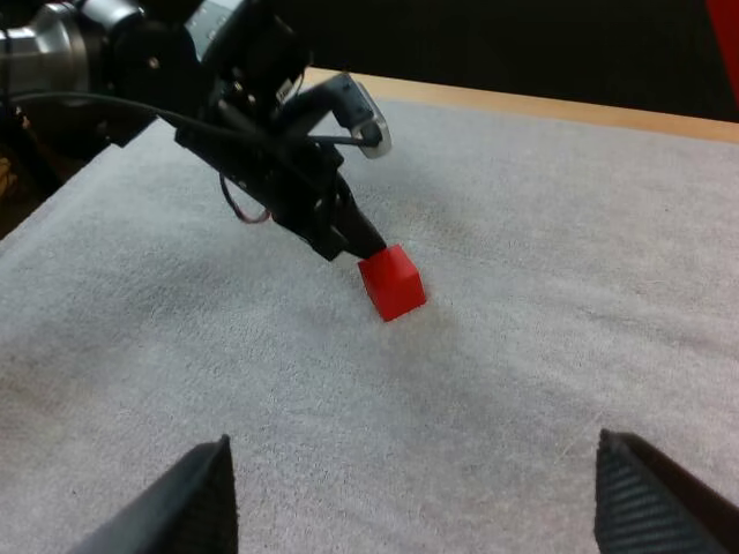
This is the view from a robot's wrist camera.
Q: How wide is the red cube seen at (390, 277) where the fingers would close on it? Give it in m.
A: 0.044m
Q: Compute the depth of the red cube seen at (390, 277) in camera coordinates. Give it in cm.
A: 55.8cm
